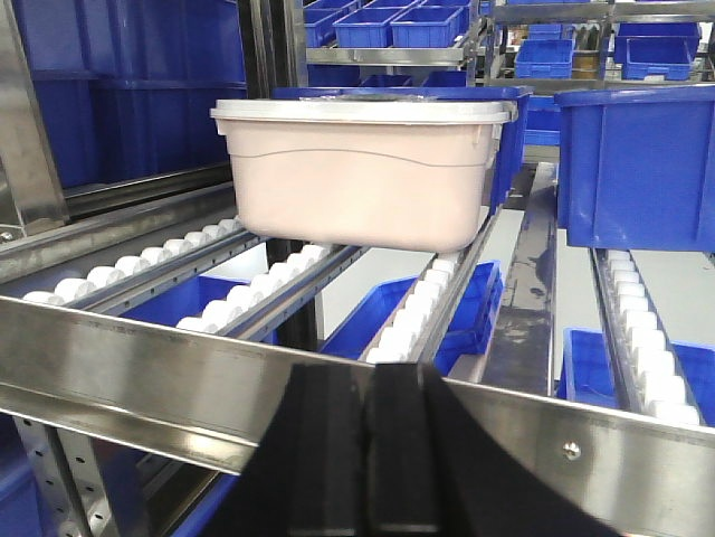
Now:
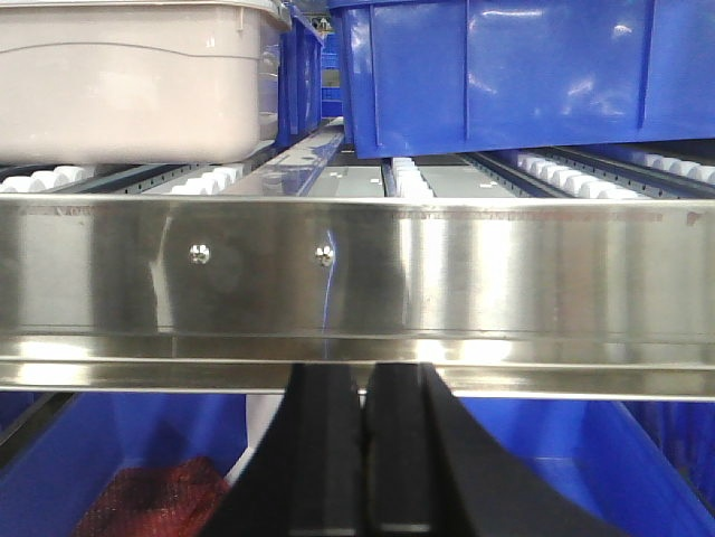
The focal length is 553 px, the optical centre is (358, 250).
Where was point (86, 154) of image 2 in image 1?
[329, 236]
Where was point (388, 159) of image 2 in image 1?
[602, 250]
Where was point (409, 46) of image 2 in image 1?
[641, 142]
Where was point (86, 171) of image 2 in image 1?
[328, 250]
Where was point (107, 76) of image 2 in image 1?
[355, 177]
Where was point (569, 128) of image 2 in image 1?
out of view
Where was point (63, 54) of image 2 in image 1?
[322, 158]
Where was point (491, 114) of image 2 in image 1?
out of view
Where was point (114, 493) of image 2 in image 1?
hidden
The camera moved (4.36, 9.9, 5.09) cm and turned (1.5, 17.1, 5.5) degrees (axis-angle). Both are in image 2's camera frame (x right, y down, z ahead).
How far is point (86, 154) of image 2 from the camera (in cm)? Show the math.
Match in image 1: (329, 236)
Lens distortion: small
Corrected for the turn = (329, 236) rotated by (-1.5, -17.1, -5.5) degrees = (155, 261)
Disparity in y = 261 − 154 = 107 px
Pixels from centre = 261 − 250 = 11 px
Depth = (focal length × move down − pixels from centre × move ahead) ÷ disparity = (553 × 9.9 − 11 × 5.09) ÷ 107 = (5474.7 − 55.99) ÷ 107 = 5418.71 ÷ 107 = 50.6 cm
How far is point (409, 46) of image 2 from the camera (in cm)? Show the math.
Match in image 1: (641, 142)
Lens distortion: small
Corrected for the turn = (641, 142) rotated by (-1.5, -17.1, -5.5) degrees = (445, 150)
Disparity in y = 150 − 46 = 104 px
Pixels from centre = 150 − 250 = -100 px
Depth = (focal length × move down − pixels from centre × move ahead) ÷ disparity = (553 × 9.9 − (-100) × 5.09) ÷ 104 = (5474.7 − (-509)) ÷ 104 = 5983.7 ÷ 104 = 57.5 cm
